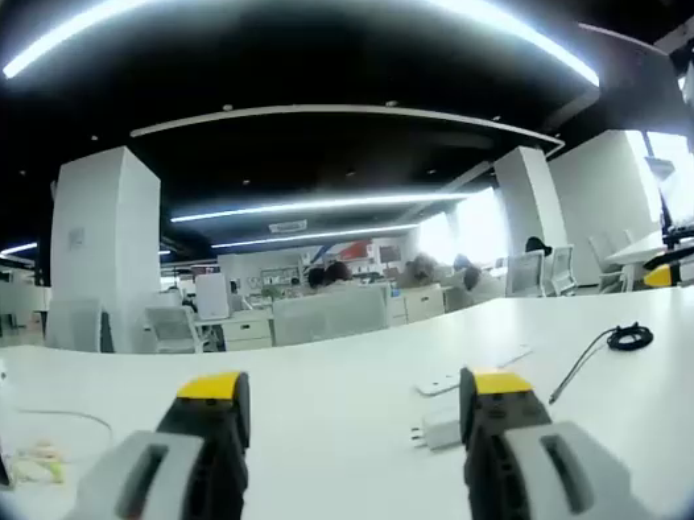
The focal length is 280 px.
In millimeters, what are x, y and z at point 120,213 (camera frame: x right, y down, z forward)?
(-2298, -437, 2106)

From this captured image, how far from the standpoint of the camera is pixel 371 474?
21.6 centimetres

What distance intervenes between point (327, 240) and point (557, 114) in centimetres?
465.2

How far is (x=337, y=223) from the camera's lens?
5.308m

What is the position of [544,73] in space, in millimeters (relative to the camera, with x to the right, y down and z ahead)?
(2316, -2145, 2077)

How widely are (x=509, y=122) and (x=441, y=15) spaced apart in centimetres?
234.5

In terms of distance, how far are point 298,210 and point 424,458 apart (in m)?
5.072

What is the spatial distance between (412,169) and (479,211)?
211.8cm

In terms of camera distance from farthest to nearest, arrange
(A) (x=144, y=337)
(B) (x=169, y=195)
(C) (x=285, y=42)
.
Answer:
(B) (x=169, y=195) > (A) (x=144, y=337) > (C) (x=285, y=42)

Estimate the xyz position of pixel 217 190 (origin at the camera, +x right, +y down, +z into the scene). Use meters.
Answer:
(-2.013, -1.049, 3.886)

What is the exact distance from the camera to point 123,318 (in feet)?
6.369

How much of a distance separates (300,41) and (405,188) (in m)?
3.807

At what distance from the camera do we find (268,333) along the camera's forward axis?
223.4 cm

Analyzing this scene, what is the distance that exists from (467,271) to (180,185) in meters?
3.910

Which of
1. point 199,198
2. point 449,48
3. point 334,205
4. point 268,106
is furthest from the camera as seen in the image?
point 334,205

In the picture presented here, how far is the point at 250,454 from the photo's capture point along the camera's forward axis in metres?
0.263

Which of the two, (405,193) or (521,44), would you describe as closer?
(521,44)

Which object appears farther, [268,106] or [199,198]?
[199,198]

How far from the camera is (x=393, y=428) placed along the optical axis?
30.7cm

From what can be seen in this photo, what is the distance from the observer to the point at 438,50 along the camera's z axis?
189.5 centimetres

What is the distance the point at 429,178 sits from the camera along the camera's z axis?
16.070 feet

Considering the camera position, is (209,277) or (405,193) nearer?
(209,277)

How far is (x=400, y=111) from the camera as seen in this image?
106.73 inches
